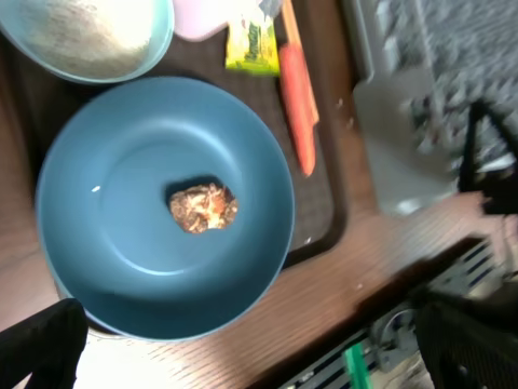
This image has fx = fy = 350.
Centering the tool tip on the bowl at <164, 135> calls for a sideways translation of 0.078 m to the left.
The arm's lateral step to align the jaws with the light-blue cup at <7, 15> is 0.177 m to the left.
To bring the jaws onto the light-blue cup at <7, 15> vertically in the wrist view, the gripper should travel 0.078 m up.
